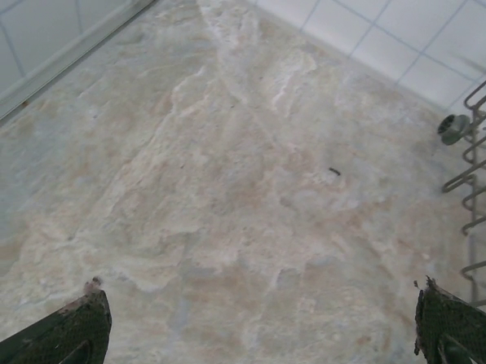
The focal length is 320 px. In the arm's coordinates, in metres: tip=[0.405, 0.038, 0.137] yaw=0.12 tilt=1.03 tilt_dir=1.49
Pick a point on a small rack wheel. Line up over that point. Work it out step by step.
Small rack wheel: at (453, 128)
Where the gripper would land: (200, 344)
Gap right in the image ≈ 0.249 m
Gap up in the image ≈ 0.215 m
Image right, in the arm's axes = (cos(yaw), sin(yaw)) = (cos(0.12), sin(0.12)) = (0.993, 0.120)
Image up, in the arm's axes = (-sin(yaw), cos(yaw)) = (-0.120, 0.993)
Move = gap right × image right + gap up × image up = 0.249 × (0.993, 0.120) + 0.215 × (-0.120, 0.993) = (0.221, 0.243) m
New position = tip + move = (0.405, 0.038) + (0.221, 0.243) = (0.626, 0.281) m
Distance to move = √(0.221² + 0.243²) = 0.328 m
Lined up before the move (within 0.02 m)? 0.328 ≥ 0.02, so no
